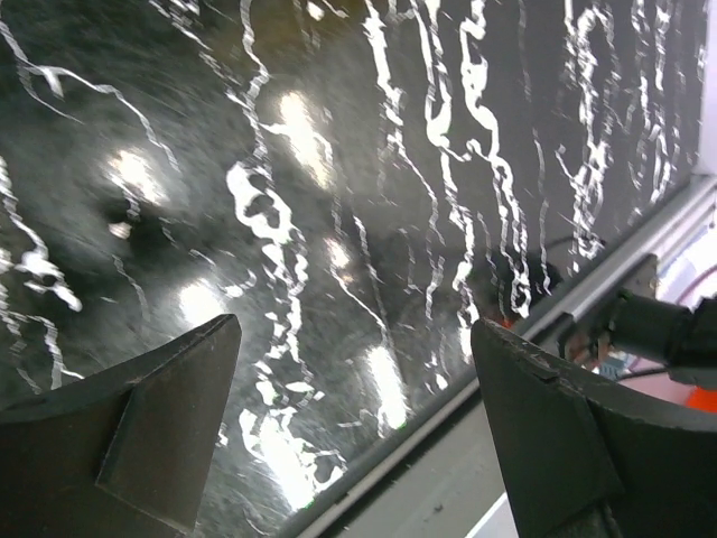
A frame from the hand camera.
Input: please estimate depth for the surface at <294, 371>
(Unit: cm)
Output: around 24.5 cm
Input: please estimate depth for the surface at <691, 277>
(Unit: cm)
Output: around 62.0 cm
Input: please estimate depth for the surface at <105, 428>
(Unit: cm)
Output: around 7.2 cm
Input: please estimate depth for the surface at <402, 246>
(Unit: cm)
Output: around 27.4 cm
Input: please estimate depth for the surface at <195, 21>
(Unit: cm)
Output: around 17.9 cm
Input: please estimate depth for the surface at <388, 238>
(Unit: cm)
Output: around 26.6 cm
